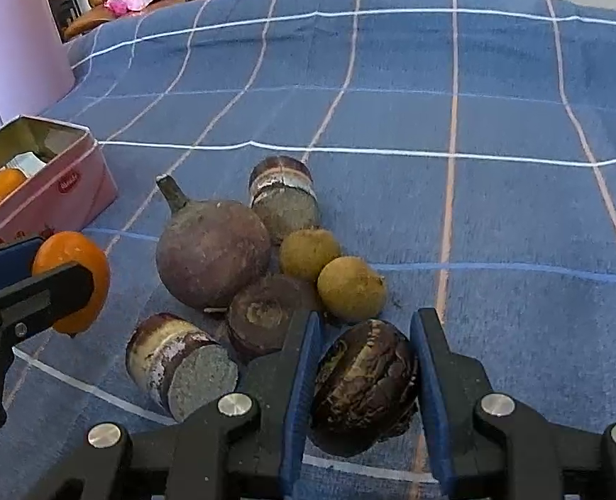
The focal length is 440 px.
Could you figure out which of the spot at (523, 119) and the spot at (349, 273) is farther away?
spot at (523, 119)
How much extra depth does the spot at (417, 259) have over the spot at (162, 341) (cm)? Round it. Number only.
5
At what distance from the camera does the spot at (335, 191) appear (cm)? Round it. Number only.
24
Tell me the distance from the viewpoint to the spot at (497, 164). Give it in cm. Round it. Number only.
23
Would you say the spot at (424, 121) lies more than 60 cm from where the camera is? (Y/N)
N
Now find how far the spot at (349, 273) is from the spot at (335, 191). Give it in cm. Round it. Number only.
8
